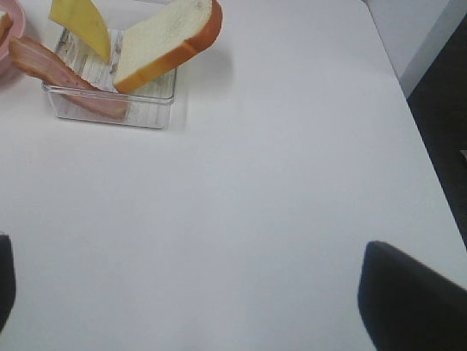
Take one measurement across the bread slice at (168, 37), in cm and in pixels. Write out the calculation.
Actual span: about 13.1 cm
Opposite edges: (116, 69), (220, 6)
Span in the image = sqrt((220 - 116)^2 + (69 - 6)^2) = 122 px
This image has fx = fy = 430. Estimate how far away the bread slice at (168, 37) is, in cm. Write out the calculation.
Depth = focal length * actual span / span in the image = 430 * 13.1 / 122 = 46.2 cm
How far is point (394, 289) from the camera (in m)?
0.10
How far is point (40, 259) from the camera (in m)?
0.36
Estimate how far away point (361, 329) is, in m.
0.34
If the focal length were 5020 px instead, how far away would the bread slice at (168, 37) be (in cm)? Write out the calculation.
Depth = focal length * actual span / span in the image = 5020 * 13.1 / 122 = 539.0 cm
